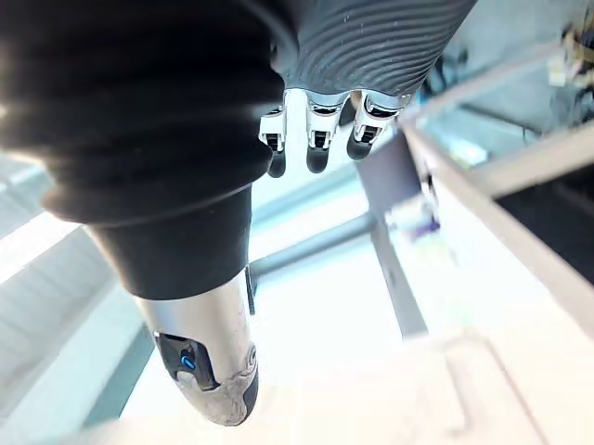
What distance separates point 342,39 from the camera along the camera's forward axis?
0.061 meters

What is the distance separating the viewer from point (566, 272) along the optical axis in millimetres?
341

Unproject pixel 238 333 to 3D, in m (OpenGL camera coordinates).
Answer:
(-0.011, -0.022, -0.062)

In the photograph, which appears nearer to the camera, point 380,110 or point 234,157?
point 234,157

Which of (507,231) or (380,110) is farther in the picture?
(507,231)

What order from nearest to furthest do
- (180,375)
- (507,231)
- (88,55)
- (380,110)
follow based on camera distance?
(88,55) < (180,375) < (380,110) < (507,231)

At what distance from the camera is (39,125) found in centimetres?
3.6

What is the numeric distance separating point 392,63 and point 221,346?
7.7cm

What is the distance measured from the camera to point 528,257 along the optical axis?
383 millimetres

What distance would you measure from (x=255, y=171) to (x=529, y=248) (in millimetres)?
485

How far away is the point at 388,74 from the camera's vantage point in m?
0.071

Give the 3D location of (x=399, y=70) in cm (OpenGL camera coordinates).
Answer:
(2.8, 4.0, -7.0)

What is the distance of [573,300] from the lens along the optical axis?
1.038 feet

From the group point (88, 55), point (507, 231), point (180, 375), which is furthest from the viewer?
point (507, 231)

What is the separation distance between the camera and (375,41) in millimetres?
62

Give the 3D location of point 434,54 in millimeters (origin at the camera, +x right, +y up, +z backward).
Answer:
(37, 45, -71)

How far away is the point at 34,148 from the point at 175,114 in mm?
20

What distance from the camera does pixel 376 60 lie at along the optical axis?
67 millimetres

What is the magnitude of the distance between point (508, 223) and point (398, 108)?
453 mm

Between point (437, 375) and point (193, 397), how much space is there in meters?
0.953

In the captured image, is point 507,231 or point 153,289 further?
point 507,231

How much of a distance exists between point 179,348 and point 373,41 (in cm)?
7.9

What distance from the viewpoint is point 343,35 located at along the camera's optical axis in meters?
0.060
